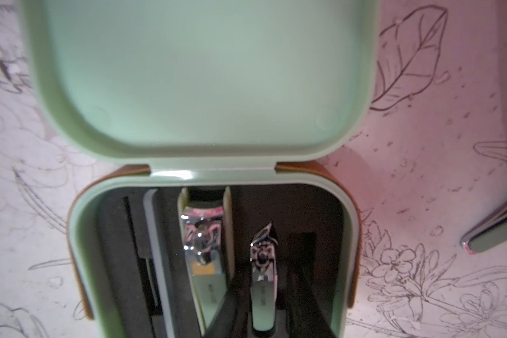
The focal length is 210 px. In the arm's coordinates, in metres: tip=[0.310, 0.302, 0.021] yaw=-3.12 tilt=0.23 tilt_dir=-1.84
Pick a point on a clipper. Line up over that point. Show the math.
Clipper: at (262, 256)
Spot straight below the gripper: (268, 258)
Offset right in the image: about -0.004 m
Offset up in the image: about 0.014 m
Image right, in the arm's axes = (cos(yaw), sin(yaw)) = (cos(-3.12), sin(-3.12)) = (-1.000, -0.022)
Image up, in the arm's axes = (-sin(yaw), cos(yaw)) = (0.022, -1.000)
Move = offset right * image right + offset up * image up = -0.004 * (-1.000, -0.022) + 0.014 * (0.022, -1.000) = (0.004, -0.014) m
Target = tip + move = (0.310, 0.302) + (0.004, -0.014) = (0.314, 0.288) m
Distance to move = sqrt(0.004^2 + (-0.014)^2) = 0.015 m
Lined up before moving (within 0.02 m)? 0.015 < 0.02, so yes
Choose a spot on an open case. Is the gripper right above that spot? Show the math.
Open case: at (353, 246)
Spot straight below the gripper: (268, 258)
Offset right in the image: about 0.032 m
Offset up in the image: about 0.020 m
Image right, in the arm's axes = (cos(yaw), sin(yaw)) = (cos(-3.12), sin(-3.12)) = (-1.000, -0.022)
Image up, in the arm's axes = (-sin(yaw), cos(yaw)) = (0.022, -1.000)
Move = offset right * image right + offset up * image up = 0.032 * (-1.000, -0.022) + 0.020 * (0.022, -1.000) = (-0.032, -0.021) m
Target = tip + move = (0.310, 0.302) + (-0.032, -0.021) = (0.278, 0.281) m
Distance to move = sqrt((-0.032)^2 + (-0.021)^2) = 0.038 m
Lined up (within 0.02 m)? 0.038 >= 0.02, so no
